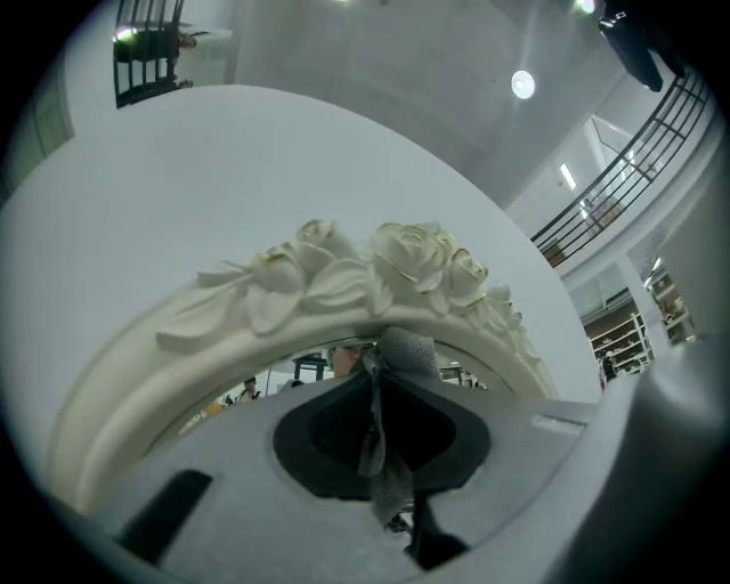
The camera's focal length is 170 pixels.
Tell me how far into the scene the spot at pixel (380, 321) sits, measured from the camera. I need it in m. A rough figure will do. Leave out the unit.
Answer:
0.10
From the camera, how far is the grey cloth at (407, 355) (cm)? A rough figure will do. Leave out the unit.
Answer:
11
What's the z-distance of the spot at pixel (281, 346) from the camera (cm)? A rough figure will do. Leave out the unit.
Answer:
7
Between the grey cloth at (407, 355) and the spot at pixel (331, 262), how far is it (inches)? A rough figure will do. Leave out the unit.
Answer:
3
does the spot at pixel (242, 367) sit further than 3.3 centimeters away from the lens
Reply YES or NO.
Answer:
YES
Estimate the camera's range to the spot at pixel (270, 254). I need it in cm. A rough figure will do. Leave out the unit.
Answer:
7
